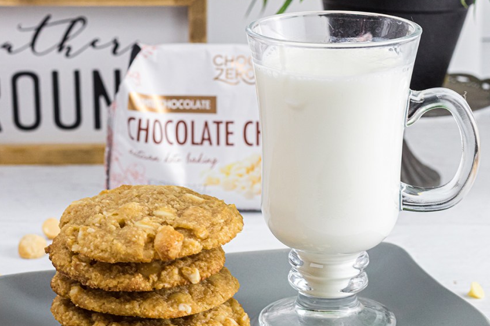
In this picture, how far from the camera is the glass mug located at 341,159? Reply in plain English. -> From the viewpoint of this photo, the glass mug located at 341,159 is 51.8 centimeters away.
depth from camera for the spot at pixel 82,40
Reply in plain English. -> The spot at pixel 82,40 has a depth from the camera of 83.1 centimeters.
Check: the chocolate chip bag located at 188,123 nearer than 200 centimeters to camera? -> yes
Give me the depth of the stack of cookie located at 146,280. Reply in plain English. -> The camera is separated from the stack of cookie located at 146,280 by 49.3 centimeters.
